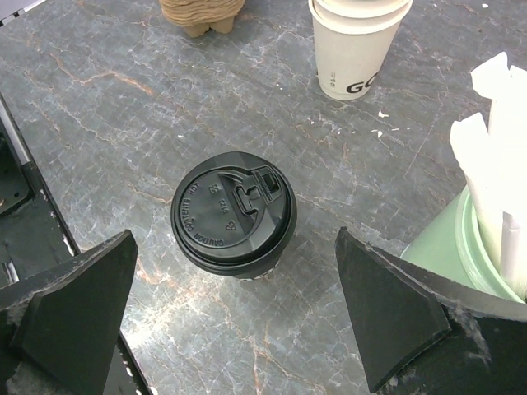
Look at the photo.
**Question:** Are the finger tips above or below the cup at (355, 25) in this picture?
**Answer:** below

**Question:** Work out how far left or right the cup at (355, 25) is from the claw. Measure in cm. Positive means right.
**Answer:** 10.0

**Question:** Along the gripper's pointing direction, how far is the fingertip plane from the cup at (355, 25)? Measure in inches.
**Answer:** 8.7

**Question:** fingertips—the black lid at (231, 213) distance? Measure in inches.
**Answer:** 3.7

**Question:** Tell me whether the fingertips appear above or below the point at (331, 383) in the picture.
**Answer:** above

